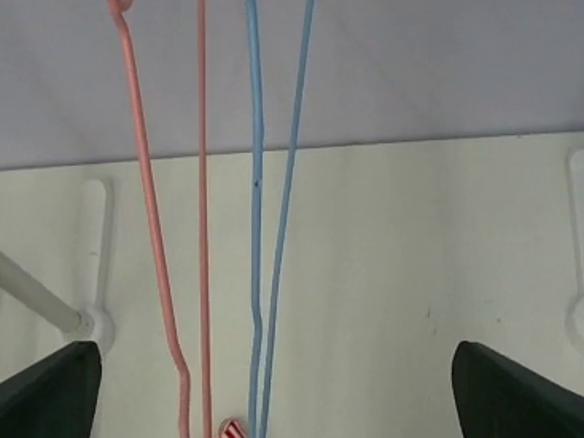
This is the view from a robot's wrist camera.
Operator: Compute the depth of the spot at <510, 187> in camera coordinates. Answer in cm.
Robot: 66.5cm
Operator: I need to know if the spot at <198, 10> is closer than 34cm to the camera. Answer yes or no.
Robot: no
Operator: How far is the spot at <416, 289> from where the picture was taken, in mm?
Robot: 627mm
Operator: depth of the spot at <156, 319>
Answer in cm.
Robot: 65.5cm
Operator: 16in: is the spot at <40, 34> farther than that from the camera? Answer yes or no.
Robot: yes
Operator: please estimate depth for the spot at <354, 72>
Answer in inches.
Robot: 24.4in
